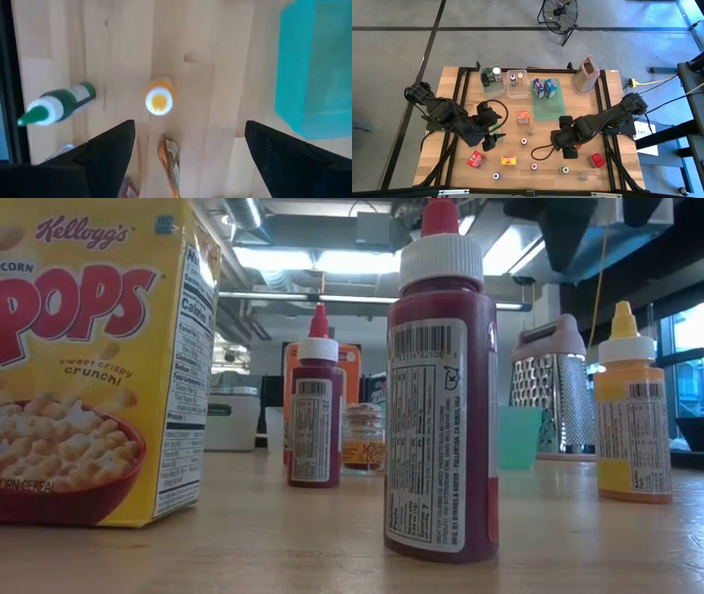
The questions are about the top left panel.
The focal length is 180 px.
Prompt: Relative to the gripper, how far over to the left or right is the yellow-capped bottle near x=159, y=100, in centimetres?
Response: left by 2.5 cm

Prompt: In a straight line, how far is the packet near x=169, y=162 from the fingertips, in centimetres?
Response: 11.9 cm

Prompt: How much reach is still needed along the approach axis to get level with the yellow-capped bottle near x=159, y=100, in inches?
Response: 2.5 in

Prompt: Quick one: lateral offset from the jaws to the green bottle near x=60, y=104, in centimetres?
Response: left by 13.0 cm

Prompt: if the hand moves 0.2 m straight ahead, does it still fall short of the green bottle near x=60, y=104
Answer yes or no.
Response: no

